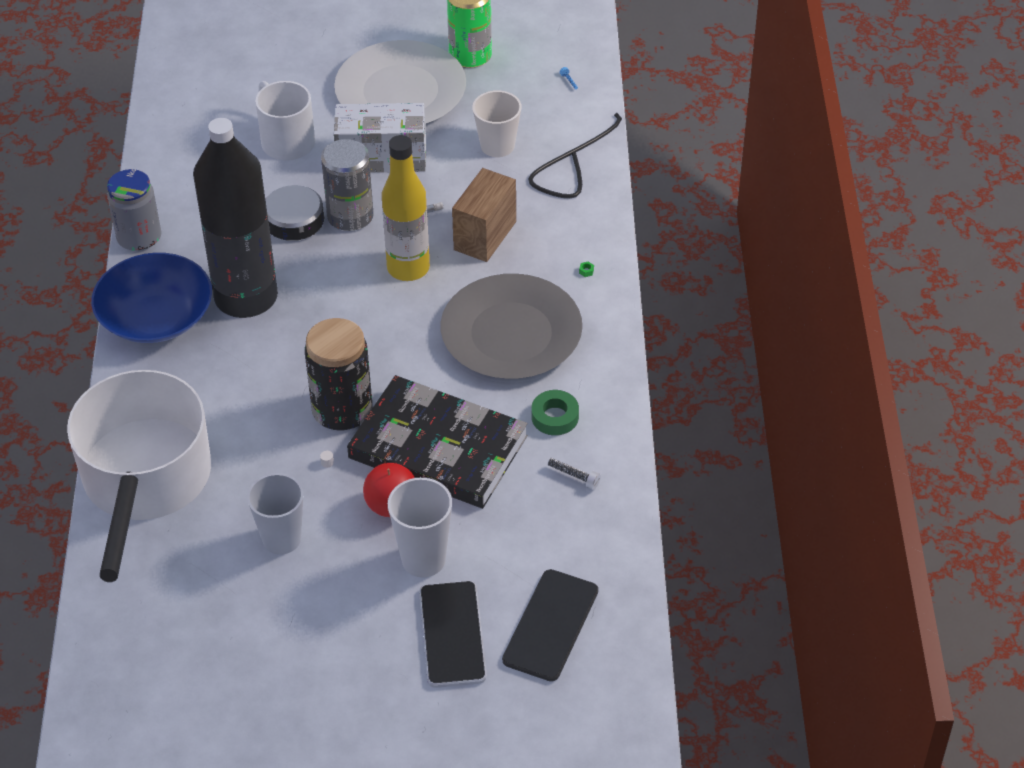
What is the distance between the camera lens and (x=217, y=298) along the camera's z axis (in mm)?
2866

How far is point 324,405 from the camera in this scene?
2701 mm

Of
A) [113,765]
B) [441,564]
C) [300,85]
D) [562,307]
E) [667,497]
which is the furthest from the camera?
[667,497]

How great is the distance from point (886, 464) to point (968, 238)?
154.7 centimetres

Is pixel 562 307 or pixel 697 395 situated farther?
pixel 697 395

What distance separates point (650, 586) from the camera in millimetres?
2575

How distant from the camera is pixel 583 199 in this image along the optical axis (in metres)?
3.02

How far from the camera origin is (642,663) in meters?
2.50

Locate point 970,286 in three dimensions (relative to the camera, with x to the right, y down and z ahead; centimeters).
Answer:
(85.6, -18.2, 393.6)

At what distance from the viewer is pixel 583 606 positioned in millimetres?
2547

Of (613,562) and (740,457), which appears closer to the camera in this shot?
(613,562)

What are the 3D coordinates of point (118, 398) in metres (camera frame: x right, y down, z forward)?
(-0.505, 0.019, 2.707)

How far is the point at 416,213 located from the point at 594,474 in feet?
1.46

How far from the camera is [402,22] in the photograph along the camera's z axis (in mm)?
3275

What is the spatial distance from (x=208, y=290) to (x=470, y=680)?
70.5 cm

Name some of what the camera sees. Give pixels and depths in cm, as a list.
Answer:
- cup (421, 524): 259.5 cm
- can (294, 212): 295.4 cm

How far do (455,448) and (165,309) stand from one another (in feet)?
1.58

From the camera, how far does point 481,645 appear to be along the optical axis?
251.1 cm
